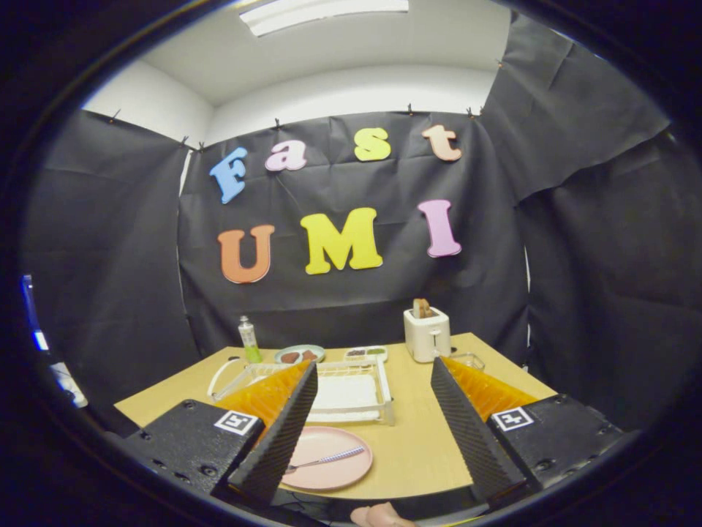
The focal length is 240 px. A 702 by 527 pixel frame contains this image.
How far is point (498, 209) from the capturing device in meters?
0.975

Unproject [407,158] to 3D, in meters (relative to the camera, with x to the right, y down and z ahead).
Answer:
(0.277, -0.623, 1.075)

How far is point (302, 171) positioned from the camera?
1102mm

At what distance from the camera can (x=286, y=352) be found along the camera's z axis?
867mm

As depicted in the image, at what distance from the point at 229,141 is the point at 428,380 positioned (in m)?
1.716

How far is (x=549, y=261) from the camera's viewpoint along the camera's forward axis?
0.743m

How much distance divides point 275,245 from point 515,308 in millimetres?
1212

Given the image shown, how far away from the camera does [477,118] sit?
3.351 feet

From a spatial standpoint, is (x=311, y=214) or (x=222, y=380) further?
(x=311, y=214)

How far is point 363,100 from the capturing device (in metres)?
1.144

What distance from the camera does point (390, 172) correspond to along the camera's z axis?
1.079 metres

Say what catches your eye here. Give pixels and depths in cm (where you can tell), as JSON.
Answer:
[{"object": "small green-and-clear bottle", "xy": [248, 339]}, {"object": "ceiling light", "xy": [320, 12]}, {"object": "greyish dish", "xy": [299, 355], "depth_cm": 81.6}, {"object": "dish rack", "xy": [346, 395], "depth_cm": 50.5}, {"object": "pink plate", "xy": [338, 476]}, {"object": "white toaster", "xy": [428, 334], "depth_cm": 66.0}]

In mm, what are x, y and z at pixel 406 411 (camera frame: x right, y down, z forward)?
(109, 366, 399)

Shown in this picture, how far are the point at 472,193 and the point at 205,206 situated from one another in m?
1.446

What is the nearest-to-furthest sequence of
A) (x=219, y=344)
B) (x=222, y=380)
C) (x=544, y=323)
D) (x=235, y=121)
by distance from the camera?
(x=222, y=380)
(x=544, y=323)
(x=219, y=344)
(x=235, y=121)

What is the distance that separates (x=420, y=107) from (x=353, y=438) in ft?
5.661

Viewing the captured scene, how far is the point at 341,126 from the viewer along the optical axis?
3.652 feet

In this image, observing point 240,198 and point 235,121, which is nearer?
point 240,198
